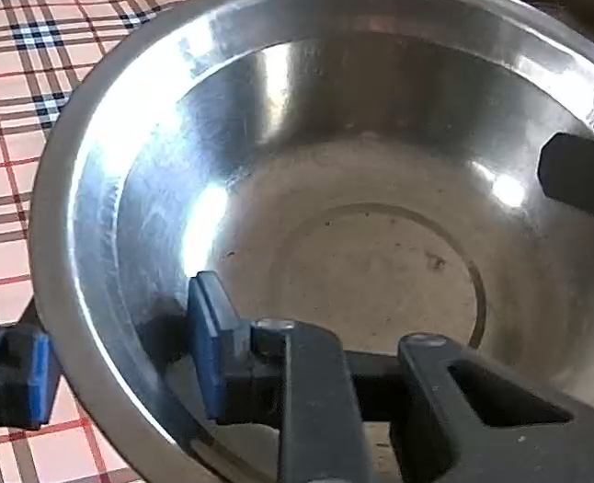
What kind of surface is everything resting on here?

A checked, plaid-patterned cloth

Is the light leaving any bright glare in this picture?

Yes, bright reflections on the metal

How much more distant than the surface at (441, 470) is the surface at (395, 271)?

114 millimeters

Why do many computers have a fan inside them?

The fan moves air over hot parts such as the processor to keep them from overheating.

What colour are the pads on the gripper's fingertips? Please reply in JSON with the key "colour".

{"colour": "blue"}

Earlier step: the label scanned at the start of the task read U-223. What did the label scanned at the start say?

U-223

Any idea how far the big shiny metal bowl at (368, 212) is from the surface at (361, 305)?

29 millimeters

